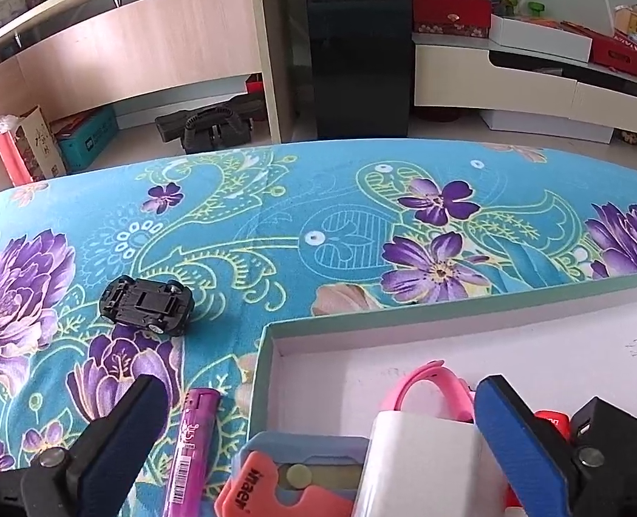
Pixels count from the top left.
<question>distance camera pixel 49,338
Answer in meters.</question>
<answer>Approximately 0.224 meters</answer>
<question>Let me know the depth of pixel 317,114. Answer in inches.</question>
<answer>Approximately 46.8 inches</answer>
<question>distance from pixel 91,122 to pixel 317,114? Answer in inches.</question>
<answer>Approximately 39.8 inches</answer>
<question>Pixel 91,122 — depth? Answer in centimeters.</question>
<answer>Approximately 134.2 centimeters</answer>
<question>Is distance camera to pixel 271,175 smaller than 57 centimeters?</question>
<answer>Yes</answer>
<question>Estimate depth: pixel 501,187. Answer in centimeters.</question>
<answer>Approximately 29.7 centimeters</answer>
